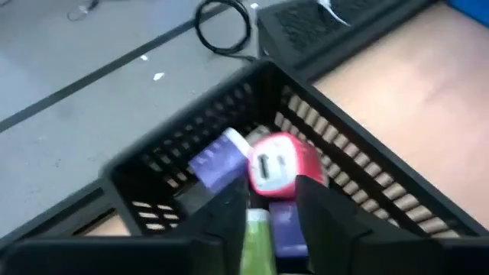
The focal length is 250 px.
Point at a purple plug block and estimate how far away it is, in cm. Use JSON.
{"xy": [291, 247], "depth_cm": 11.1}
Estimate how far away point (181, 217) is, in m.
0.15
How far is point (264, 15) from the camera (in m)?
0.21
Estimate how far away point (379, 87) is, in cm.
18.3
